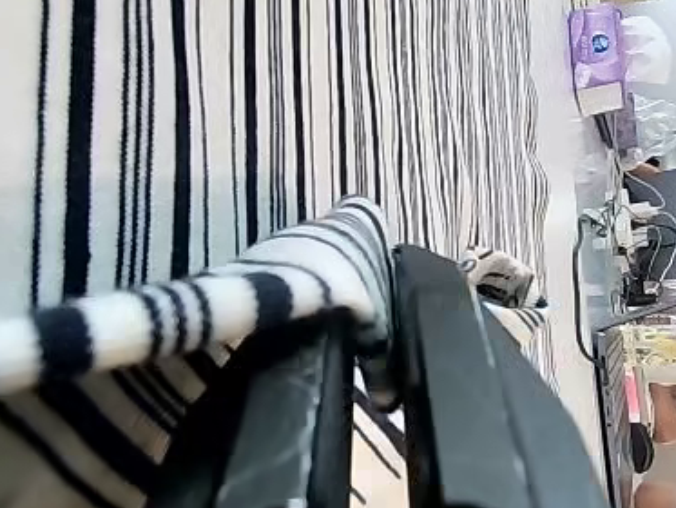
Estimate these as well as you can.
### Is pixel x=178, y=93 nearer to the point the photo was taken from than pixel x=0, y=254? (yes/no)
No

### Is pixel x=87, y=472 nearer to the point the photo was taken from than pixel x=566, y=436? (yes/no)
No

### Could you estimate how far pixel x=492, y=133 is from the camera? Give it in inches.
About 10.8 inches

### Between pixel x=265, y=95 and pixel x=513, y=158, how much farther out is the latter? Give it in inches.
About 7.9 inches

### Work out how far pixel x=0, y=254 is from pixel x=265, y=95. Give it in inches.
About 2.5 inches

